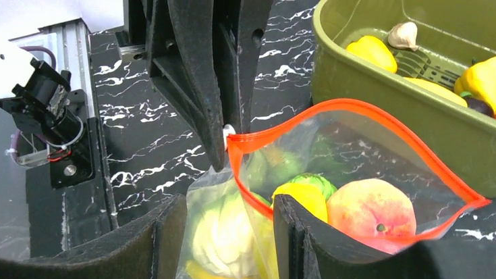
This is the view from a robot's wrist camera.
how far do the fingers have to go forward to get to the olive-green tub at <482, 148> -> Approx. 14.7 cm
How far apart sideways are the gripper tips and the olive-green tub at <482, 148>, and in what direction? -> 29.2 cm to the right
